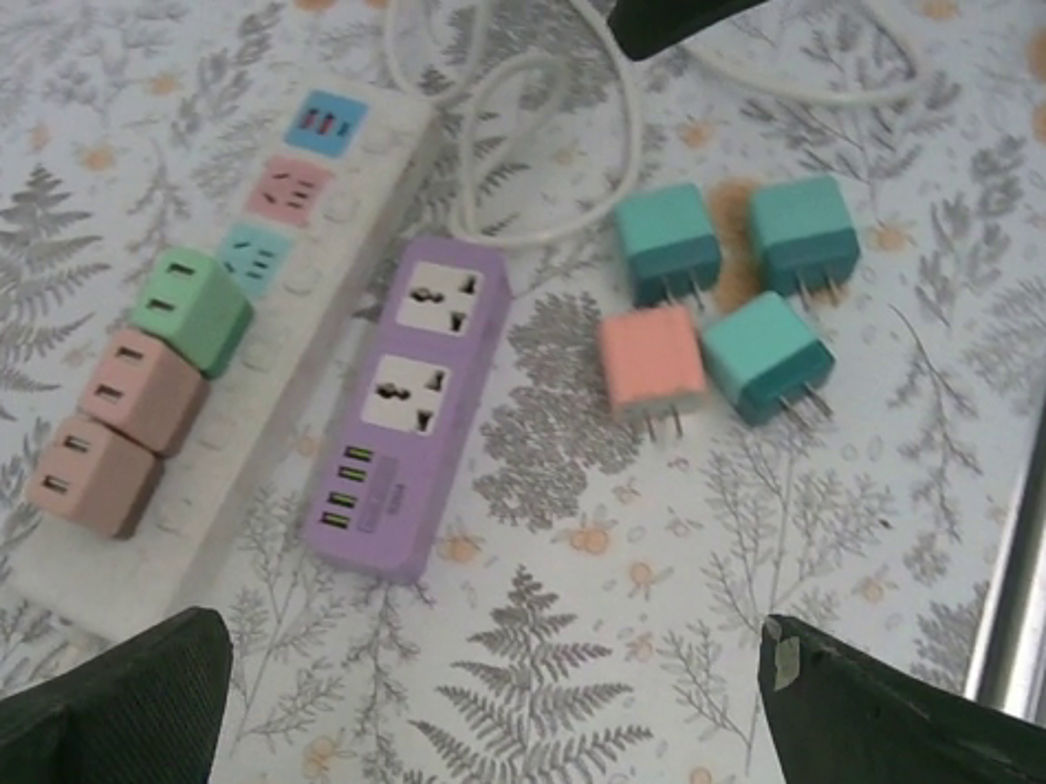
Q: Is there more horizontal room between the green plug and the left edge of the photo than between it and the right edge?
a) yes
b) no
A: b
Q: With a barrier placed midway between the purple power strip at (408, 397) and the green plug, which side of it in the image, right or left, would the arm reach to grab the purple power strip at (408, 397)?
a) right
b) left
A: a
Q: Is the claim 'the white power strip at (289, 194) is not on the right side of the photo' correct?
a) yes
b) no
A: a
